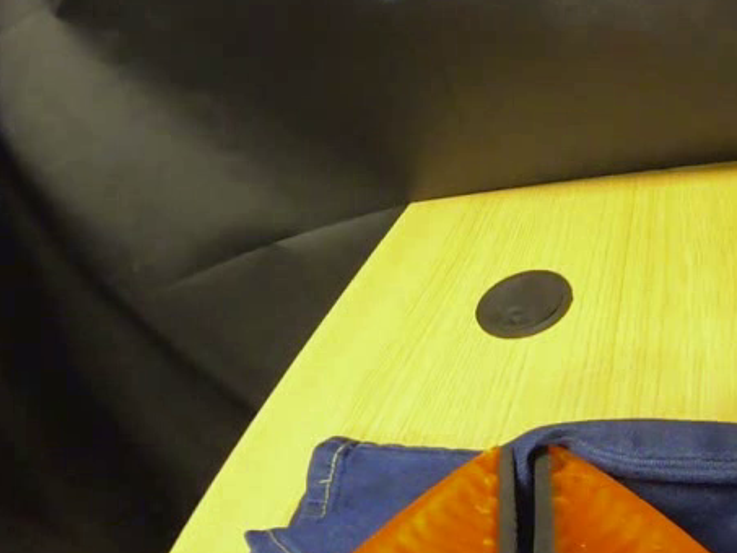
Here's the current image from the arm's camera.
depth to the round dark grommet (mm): 266
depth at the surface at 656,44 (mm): 226
